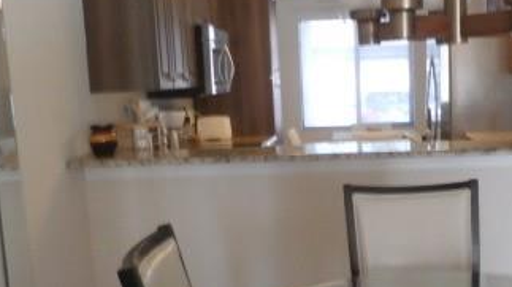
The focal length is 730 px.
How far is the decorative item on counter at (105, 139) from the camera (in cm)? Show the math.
Opposite edges: (103, 124), (103, 158)
Physical size ≈ 16.8 cm
Size in pixels = 158 − 124 = 34 px
Distance from the camera = focal length × physical size / size in pixels = 730 × 16.8 / 34 = 360.7 cm
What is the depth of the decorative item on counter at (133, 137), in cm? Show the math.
Opposite edges: (118, 138), (152, 138)
Physical size ≈ 17.5 cm
Size in pixels = 152 − 118 = 34 px
Distance from the camera = focal length × physical size / size in pixels = 730 × 17.5 / 34 = 375.7 cm
